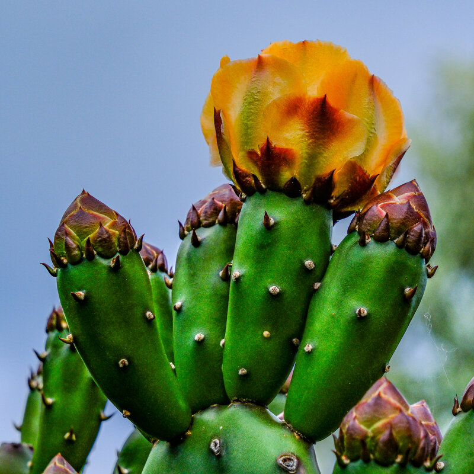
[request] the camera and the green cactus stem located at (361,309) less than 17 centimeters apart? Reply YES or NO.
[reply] NO
